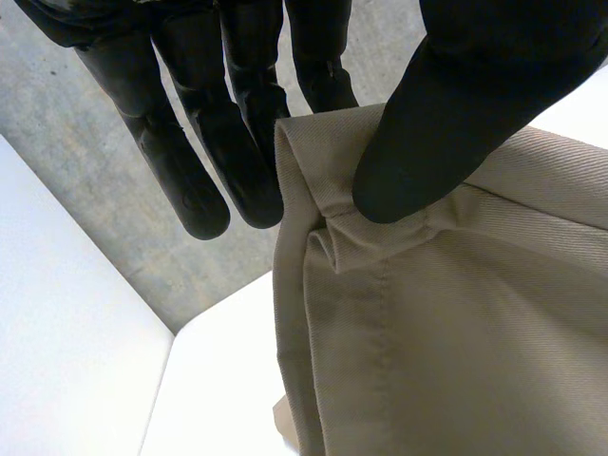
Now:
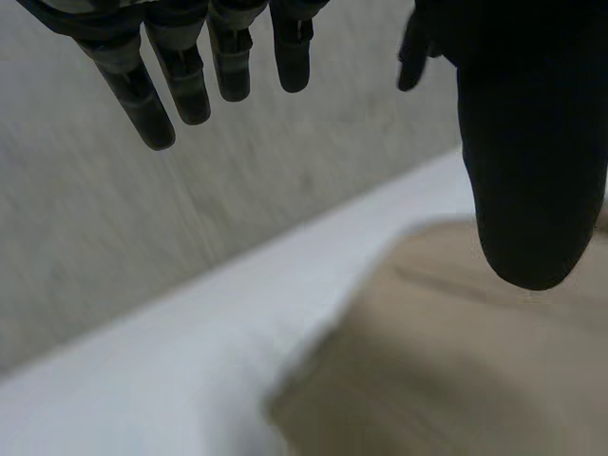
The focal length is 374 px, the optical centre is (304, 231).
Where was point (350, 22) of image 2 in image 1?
out of view
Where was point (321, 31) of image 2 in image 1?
out of view
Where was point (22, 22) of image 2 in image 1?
out of view
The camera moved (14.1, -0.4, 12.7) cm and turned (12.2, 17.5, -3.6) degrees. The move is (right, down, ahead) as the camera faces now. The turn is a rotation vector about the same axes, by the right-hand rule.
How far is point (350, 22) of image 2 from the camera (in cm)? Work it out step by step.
In image 1: out of view, so can't triangulate
Estimated depth ≈ 68.3 cm
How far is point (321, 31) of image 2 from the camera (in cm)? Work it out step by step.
In image 1: out of view, so can't triangulate
Estimated depth ≈ 66.2 cm
